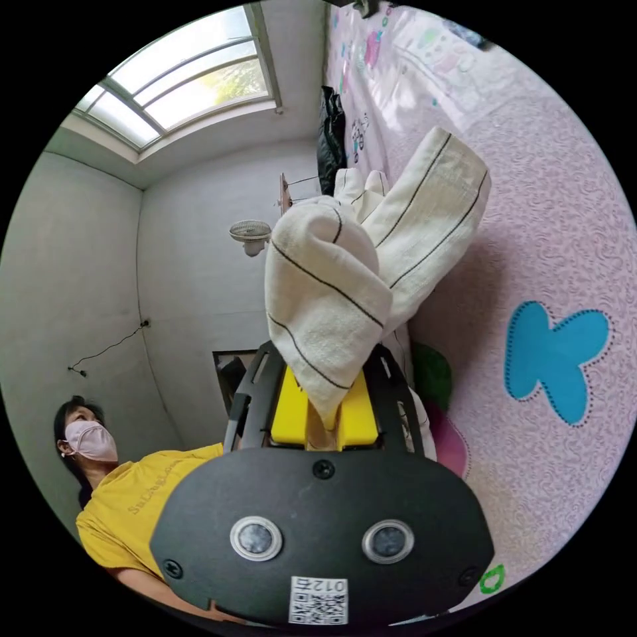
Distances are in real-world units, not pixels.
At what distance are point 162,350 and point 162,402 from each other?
0.94m

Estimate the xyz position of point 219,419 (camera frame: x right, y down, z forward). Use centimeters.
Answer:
(-142.6, 131.4, 221.3)

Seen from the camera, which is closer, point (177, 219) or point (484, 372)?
point (484, 372)

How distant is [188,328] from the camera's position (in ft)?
6.22

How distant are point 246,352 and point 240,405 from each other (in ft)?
6.94

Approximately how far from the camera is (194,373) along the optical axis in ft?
6.70

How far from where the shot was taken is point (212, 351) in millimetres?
2003

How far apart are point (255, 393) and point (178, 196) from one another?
110.06 inches

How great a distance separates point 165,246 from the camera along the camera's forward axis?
167.1 centimetres

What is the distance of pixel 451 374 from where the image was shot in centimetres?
13.7

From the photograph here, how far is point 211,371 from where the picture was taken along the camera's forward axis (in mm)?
2044

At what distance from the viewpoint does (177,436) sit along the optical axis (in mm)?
2266

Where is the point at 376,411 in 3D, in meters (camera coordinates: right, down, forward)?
(0.022, 0.033, 0.067)

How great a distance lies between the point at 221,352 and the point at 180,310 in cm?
72.6

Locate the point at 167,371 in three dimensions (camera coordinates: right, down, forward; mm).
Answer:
(-2111, 629, 2019)

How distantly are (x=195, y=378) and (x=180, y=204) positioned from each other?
7.237 feet

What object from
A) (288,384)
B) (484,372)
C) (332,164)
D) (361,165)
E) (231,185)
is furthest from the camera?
(231,185)

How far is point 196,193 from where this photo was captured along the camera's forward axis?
5.190ft

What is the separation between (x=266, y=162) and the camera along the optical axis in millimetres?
1576

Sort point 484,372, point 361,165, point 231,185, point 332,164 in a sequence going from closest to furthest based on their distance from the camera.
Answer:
point 484,372
point 361,165
point 332,164
point 231,185

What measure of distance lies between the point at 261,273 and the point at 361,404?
6.294 feet

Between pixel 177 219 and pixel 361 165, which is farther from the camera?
pixel 177 219

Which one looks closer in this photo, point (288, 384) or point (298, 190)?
point (288, 384)
